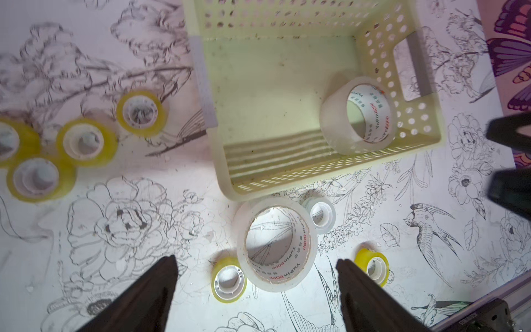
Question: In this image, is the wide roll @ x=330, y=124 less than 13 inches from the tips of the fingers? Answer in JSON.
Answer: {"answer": true}

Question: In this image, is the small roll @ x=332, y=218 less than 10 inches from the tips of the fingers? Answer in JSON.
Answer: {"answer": true}

